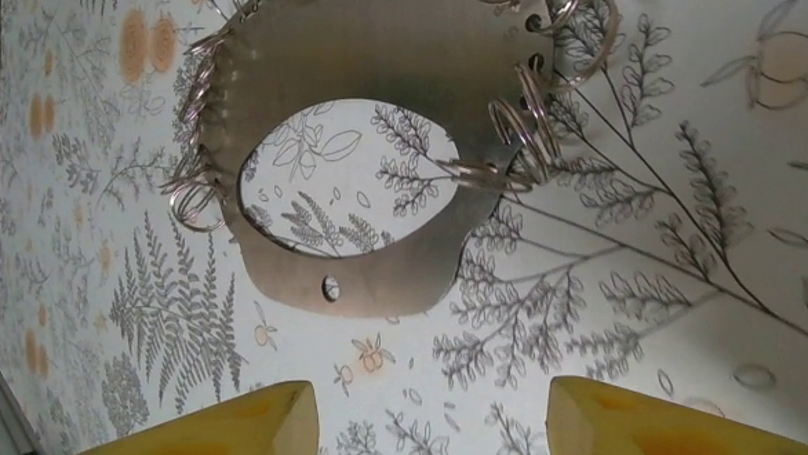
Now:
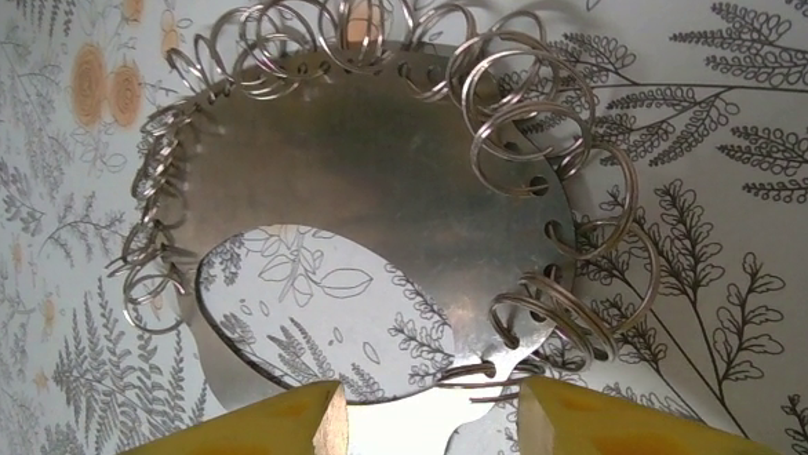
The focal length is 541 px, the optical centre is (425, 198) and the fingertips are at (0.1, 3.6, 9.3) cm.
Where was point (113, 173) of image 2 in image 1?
[155, 115]
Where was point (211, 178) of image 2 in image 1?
[245, 89]
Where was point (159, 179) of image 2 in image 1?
[200, 104]
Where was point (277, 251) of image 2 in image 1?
[287, 137]
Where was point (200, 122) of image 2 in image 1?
[233, 45]
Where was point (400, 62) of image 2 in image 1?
out of view
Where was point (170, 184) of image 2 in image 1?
[211, 109]
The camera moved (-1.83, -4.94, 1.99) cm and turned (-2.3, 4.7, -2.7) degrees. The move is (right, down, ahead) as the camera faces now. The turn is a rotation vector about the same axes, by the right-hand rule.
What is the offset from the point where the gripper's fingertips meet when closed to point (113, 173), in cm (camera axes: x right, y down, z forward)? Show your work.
Match in image 1: (155, 115)
Lens distortion: small
With the camera's turn undone = (155, 115) rotated by (2.3, -4.7, 2.7) degrees = (100, 74)
Shift in y = 74 − 173 = -99 px
Pixels from centre = 74 − 198 = -124 px
Depth = (focal length × move down − pixels from centre × move ahead) ÷ shift = (541 × (-4.94) − (-124) × 1.99) ÷ (-99) = (-2672.54 − (-246.76)) ÷ (-99) = -2425.78 ÷ (-99) = 24.5 cm
Right of the camera ≈ -14.4 cm
Down from the camera ≈ -1.1 cm
From the fingertips = (right, down, depth) − fingertips = (-14.4, -1.1, 24.5) − (0.1, 3.6, 9.3) = (-14.5, -4.7, 15.2) cm
Between the fingers? no
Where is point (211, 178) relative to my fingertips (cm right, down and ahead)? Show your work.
Match in image 1: (245, 89)
Lens distortion: small
With the camera's turn undone = (245, 89) rotated by (2.3, -4.7, 2.7) degrees = (198, 53)
Shift in y = 53 − 178 = -125 px
Pixels from centre = 53 − 198 = -145 px
Depth = (focal length × move down − pixels from centre × move ahead) ÷ shift = (541 × (-4.94) − (-145) × 1.99) ÷ (-125) = (-2672.54 − (-288.55)) ÷ (-125) = -2383.99 ÷ (-125) = 19.1 cm
Right of the camera = (x − centre x) × depth ÷ focal length = (211 − 425) × 19.1 ÷ 541 = -7.6 cm
Down from the camera = (y − centre y) × depth ÷ focal length = (178 − 198) × 19.1 ÷ 541 = -0.7 cm
From the fingertips = (right, down, depth) − fingertips = (-7.6, -0.7, 19.1) − (0.1, 3.6, 9.3) = (-7.7, -4.3, 9.8) cm
Between the fingers? no
